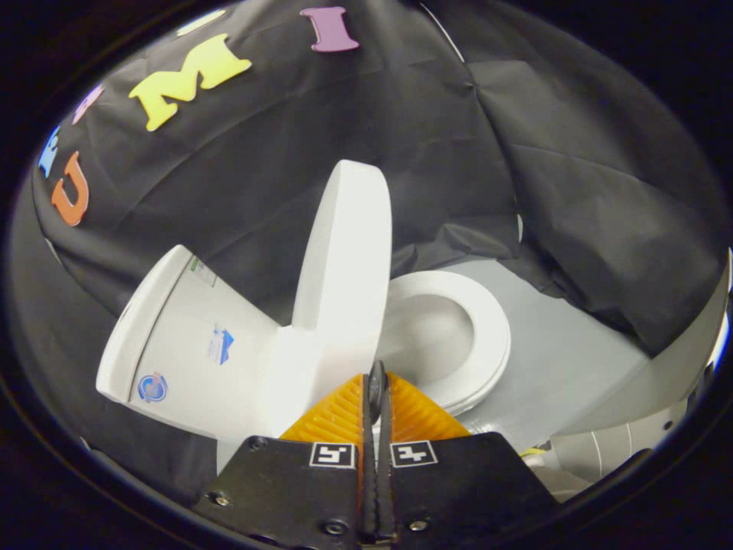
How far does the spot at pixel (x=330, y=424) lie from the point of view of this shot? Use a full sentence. The camera sees the spot at pixel (x=330, y=424) at a depth of 8.7 cm.
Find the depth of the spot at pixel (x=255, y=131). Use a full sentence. Along the camera's viewing axis, the spot at pixel (x=255, y=131) is 60.4 cm out.
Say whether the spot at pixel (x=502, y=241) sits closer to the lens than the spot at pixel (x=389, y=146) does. no
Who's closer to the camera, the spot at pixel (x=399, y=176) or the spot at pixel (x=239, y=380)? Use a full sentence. In this photo, of the spot at pixel (x=399, y=176) and the spot at pixel (x=239, y=380), the one closer to the camera is the spot at pixel (x=239, y=380).
